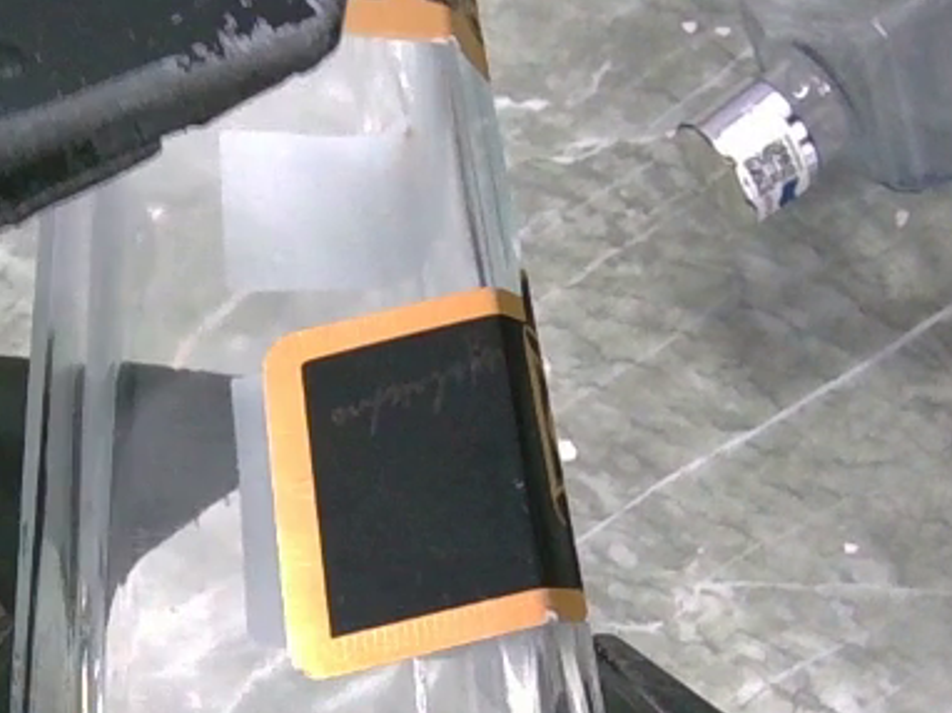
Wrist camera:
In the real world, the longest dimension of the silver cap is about 1.2 inches.
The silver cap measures 0.8 inches across.
